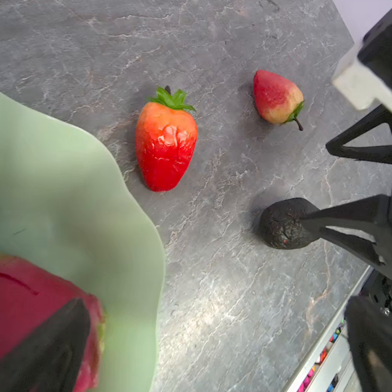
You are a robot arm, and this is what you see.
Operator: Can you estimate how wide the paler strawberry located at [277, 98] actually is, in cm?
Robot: 6.1 centimeters
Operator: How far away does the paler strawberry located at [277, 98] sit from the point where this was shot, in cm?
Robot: 31.3 centimeters
